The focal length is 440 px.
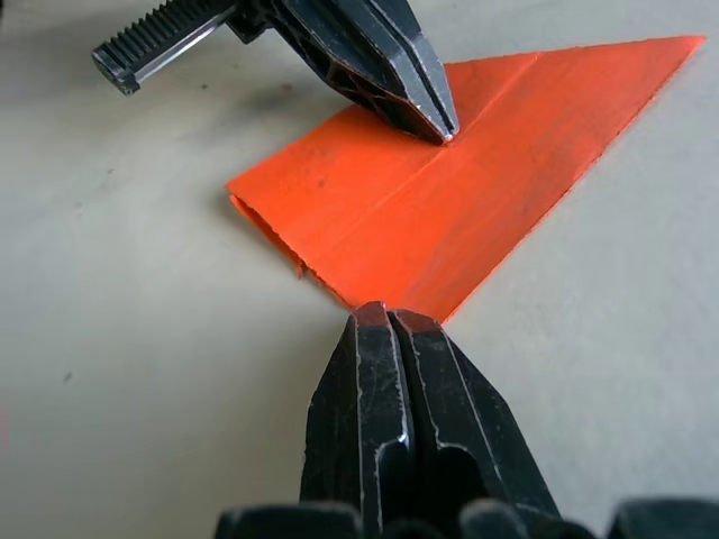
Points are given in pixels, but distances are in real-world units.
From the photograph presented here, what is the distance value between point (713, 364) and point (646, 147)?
0.208ft

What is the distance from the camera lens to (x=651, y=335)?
9.2cm

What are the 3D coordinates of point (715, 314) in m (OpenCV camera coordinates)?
(0.075, 0.010, 0.092)

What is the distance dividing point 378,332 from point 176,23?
11.9 centimetres

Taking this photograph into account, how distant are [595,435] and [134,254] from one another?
134 millimetres

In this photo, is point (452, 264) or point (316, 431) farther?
point (452, 264)

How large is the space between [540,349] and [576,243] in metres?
0.031

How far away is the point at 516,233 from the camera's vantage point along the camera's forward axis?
4.48 inches

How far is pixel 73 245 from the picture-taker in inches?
5.70

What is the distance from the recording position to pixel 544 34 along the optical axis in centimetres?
15.8

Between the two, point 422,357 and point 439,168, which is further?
point 439,168

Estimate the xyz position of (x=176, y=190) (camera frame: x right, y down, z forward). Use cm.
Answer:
(-6.3, -2.6, 15.2)

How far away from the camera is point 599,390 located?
8.8 centimetres

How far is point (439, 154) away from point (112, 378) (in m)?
0.113

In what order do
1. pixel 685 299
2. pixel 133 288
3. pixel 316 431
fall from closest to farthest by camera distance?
pixel 316 431 → pixel 685 299 → pixel 133 288

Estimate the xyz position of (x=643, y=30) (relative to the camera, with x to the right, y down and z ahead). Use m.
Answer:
(0.097, -0.080, 0.148)

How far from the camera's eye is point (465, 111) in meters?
0.144

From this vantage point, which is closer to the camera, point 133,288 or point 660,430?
point 660,430

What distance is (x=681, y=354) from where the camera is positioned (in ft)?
0.291

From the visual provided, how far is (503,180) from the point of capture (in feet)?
0.411

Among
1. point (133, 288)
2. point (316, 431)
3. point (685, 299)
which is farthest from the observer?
point (133, 288)

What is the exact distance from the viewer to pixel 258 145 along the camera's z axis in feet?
0.520

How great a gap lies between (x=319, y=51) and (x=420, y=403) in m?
0.110
